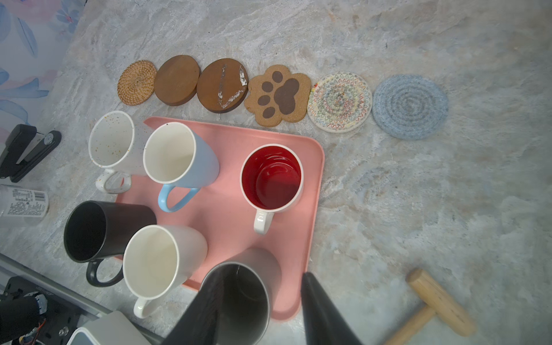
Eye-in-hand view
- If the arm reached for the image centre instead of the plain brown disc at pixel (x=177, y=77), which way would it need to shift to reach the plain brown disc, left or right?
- left
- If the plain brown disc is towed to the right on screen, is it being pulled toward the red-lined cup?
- yes
